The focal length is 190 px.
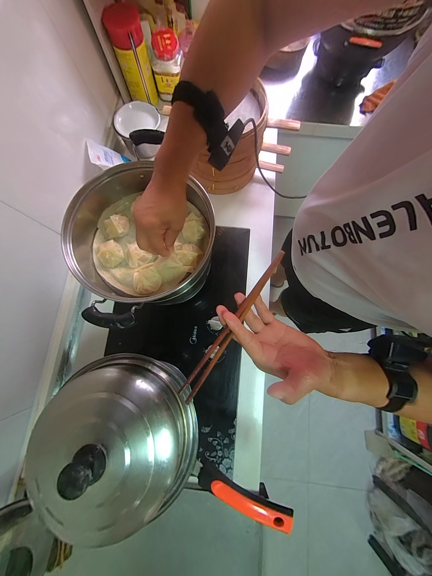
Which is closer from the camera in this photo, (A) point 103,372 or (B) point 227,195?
(A) point 103,372

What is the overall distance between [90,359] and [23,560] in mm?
436

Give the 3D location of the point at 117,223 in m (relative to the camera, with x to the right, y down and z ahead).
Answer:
(-0.224, -0.147, 0.426)

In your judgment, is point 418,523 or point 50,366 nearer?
point 50,366

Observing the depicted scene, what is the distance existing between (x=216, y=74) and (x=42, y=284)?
0.59 meters

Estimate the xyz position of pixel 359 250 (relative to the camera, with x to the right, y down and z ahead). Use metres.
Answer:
(0.198, -0.052, 0.258)

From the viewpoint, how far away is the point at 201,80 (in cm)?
23.9

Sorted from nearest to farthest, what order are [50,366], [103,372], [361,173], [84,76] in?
[361,173] → [103,372] → [50,366] → [84,76]

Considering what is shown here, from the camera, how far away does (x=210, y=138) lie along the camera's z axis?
0.28m

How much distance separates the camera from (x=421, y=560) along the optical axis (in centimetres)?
74.2

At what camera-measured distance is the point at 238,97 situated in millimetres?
272

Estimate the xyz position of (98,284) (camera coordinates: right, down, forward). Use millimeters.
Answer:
(-258, -7, 409)

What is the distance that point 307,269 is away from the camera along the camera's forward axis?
36.6 centimetres

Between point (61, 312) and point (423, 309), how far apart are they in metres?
0.75

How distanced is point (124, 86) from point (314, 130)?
719 millimetres

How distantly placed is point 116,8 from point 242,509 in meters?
1.21

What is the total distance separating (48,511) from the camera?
0.943 ft

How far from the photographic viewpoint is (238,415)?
51.6cm

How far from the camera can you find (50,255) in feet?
1.63

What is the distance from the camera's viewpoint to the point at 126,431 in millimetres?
315

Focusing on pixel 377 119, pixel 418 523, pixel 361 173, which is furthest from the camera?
pixel 418 523

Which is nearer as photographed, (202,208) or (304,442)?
(202,208)

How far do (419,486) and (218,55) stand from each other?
1.79m
